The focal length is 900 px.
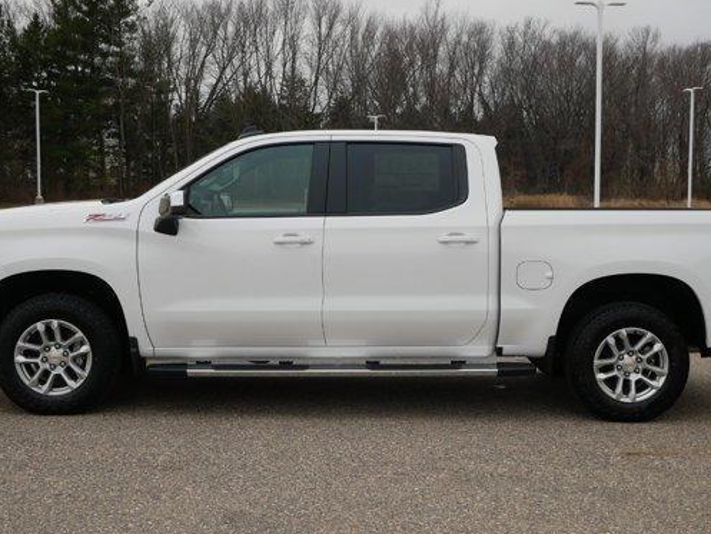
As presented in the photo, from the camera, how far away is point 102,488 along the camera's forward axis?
4.70 m

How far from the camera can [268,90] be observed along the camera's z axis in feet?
224

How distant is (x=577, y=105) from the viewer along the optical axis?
238 ft

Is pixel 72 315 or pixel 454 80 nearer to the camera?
pixel 72 315

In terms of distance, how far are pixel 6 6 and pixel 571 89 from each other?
43.8 metres

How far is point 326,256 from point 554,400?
2.23 m

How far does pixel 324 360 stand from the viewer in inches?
242

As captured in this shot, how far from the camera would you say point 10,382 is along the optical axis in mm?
6197

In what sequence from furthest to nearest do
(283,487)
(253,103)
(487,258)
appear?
(253,103)
(487,258)
(283,487)

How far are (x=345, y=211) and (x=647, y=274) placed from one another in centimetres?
210

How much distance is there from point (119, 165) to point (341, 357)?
198 ft

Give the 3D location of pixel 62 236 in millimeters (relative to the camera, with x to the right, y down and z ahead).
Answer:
(-2009, -206, 6192)

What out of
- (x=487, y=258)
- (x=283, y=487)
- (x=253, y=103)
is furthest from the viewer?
(x=253, y=103)

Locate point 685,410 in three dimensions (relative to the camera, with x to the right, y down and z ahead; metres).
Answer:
(2.42, 1.05, 6.56)

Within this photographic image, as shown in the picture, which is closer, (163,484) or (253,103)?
(163,484)

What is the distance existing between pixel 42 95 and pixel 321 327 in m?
58.4

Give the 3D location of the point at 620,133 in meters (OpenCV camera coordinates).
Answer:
(20.87, -10.49, 70.65)

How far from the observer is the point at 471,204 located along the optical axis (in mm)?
6165

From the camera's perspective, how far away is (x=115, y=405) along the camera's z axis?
6654mm

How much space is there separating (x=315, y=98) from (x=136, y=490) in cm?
6680

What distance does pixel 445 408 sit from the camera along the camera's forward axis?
6617 mm

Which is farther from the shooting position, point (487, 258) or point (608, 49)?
point (608, 49)

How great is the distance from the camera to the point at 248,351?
6.19 meters
